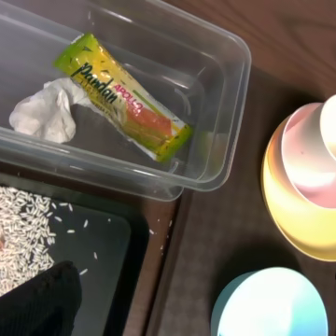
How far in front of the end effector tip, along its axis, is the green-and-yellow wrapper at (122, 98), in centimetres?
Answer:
21 cm
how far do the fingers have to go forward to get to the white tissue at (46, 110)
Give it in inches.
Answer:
7 in
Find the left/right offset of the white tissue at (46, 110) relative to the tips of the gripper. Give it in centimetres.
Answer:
13 cm left
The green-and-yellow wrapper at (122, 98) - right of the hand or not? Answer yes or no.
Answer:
no
